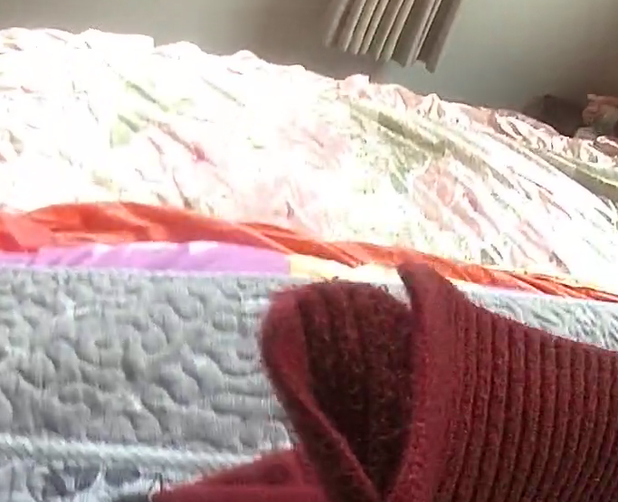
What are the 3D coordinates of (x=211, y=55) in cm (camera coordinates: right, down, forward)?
(-22.0, -43.4, 115.9)

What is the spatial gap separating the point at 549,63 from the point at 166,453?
6.200 feet

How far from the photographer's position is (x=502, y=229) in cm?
99.2

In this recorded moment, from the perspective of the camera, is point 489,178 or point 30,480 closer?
point 30,480

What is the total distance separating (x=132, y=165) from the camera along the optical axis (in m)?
0.854

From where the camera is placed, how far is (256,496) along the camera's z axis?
29.6 cm

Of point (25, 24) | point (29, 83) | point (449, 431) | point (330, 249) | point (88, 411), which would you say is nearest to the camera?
point (449, 431)

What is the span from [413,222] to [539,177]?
422 millimetres

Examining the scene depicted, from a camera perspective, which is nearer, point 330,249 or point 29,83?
point 330,249

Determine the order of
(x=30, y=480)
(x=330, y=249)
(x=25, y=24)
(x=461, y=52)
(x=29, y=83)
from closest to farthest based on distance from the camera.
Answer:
1. (x=30, y=480)
2. (x=330, y=249)
3. (x=29, y=83)
4. (x=25, y=24)
5. (x=461, y=52)

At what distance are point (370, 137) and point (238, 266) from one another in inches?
28.11

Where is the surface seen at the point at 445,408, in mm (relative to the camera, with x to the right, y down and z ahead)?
(29, 34, 113)

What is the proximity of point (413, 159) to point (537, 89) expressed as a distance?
41.00 inches

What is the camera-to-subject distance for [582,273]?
0.960 metres

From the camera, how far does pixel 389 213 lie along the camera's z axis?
3.081 feet

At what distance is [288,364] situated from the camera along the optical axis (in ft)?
0.352

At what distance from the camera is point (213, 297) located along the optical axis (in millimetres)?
402

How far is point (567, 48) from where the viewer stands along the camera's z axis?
1.714m

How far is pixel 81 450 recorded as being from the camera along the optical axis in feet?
0.987

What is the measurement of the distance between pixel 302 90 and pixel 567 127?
3.488 ft

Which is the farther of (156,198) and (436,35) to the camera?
(436,35)

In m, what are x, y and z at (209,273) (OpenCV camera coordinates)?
(-0.076, 0.016, 0.420)

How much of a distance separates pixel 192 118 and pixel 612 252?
87.2 centimetres
